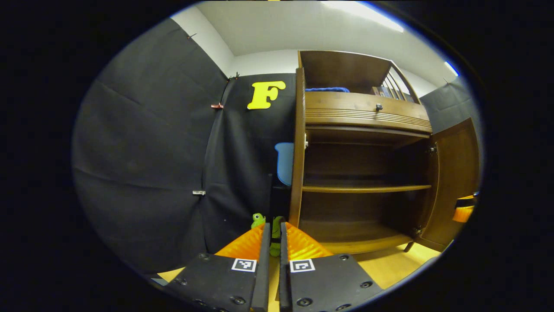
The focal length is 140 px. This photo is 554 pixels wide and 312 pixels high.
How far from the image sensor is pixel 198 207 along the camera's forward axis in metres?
0.802

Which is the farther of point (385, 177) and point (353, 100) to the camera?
point (385, 177)

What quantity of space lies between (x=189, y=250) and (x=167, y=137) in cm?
84.4

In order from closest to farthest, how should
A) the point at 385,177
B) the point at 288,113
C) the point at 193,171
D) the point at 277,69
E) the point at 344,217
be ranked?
the point at 385,177
the point at 344,217
the point at 193,171
the point at 288,113
the point at 277,69

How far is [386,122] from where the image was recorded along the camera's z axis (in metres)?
0.351

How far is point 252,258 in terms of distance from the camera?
6.6 cm

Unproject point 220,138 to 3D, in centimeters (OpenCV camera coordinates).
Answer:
(-40.5, -17.7, 97.8)

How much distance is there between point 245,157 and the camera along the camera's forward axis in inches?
36.62

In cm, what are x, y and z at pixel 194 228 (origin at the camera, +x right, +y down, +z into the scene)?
(-55.1, 54.0, 72.4)

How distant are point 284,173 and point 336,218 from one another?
47.1 cm

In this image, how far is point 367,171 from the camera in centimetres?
65.6

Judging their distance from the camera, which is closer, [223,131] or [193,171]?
[193,171]

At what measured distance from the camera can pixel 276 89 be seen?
3.299 feet

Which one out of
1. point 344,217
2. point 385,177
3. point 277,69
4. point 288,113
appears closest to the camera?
point 385,177

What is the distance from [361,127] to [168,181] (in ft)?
3.064

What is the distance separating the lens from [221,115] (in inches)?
39.66

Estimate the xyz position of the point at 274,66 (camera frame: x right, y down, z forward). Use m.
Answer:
(-0.002, -1.247, 1.325)

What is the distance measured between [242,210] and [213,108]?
35.43 inches

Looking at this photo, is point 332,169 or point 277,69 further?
point 277,69

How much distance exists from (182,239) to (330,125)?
106.4 cm

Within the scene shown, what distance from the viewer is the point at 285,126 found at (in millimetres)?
935

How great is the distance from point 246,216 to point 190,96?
3.250ft

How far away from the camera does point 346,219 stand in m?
0.677
